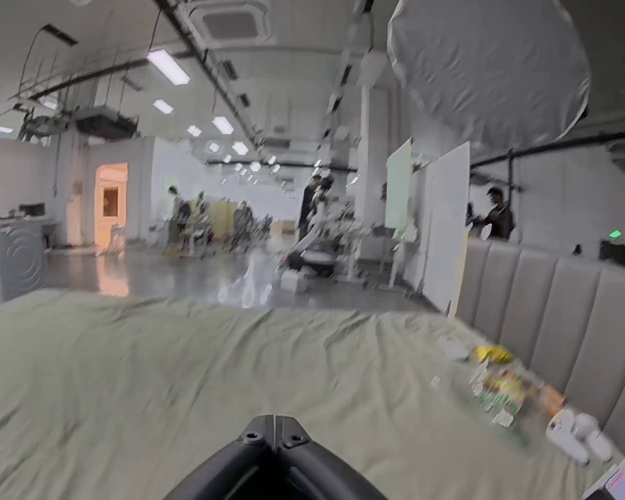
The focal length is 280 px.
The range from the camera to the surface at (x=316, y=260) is 162.8 inches.
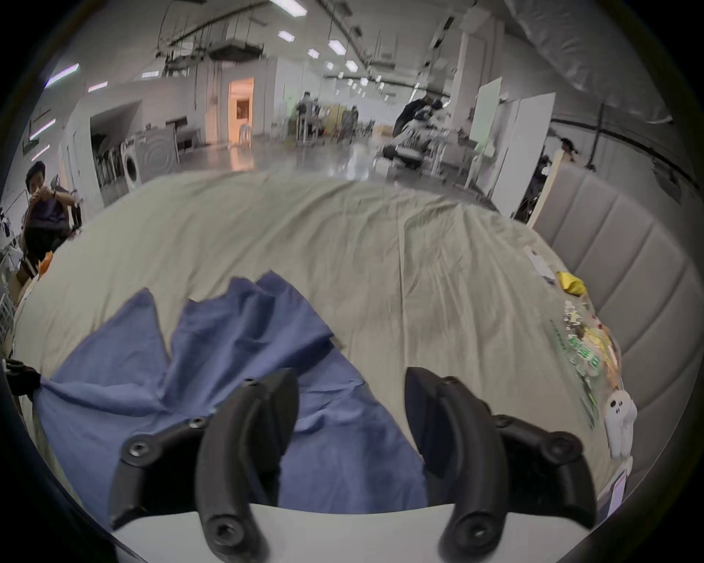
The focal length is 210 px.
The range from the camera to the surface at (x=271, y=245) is 13.2 inches.
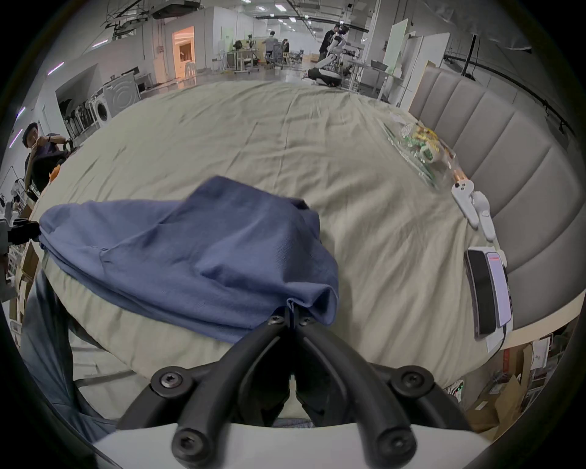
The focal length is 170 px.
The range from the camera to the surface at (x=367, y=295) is 6.6 inches.
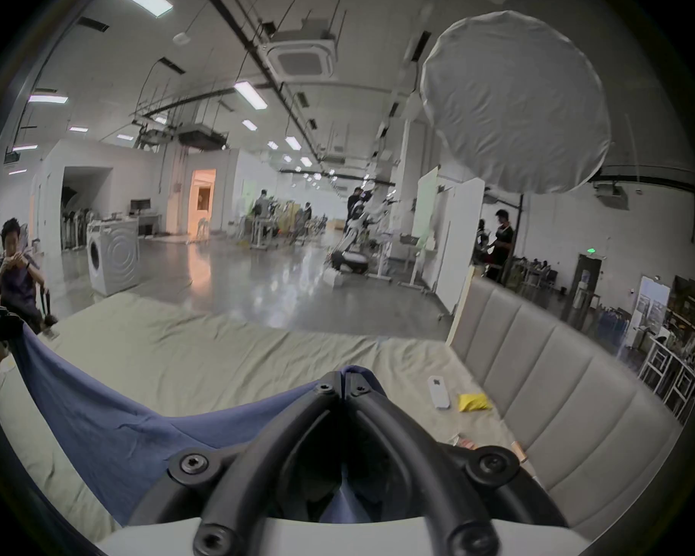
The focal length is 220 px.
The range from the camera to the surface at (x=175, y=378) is 18.8 inches.
